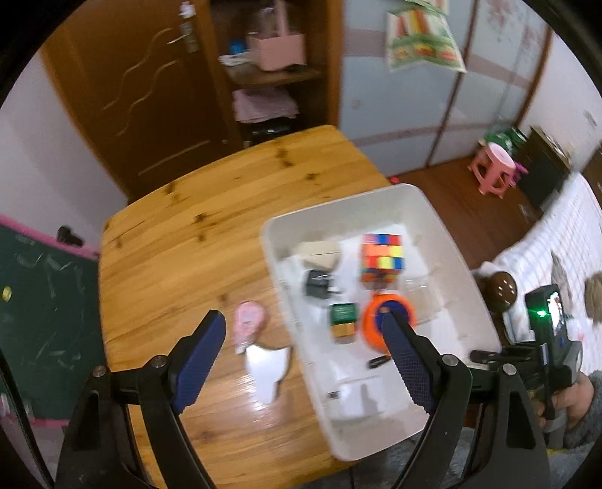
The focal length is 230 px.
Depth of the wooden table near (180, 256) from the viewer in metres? 0.385 metres.
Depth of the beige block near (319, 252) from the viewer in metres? 0.345 metres.
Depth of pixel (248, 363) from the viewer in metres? 0.279 metres.
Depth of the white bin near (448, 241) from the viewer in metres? 0.281 metres.
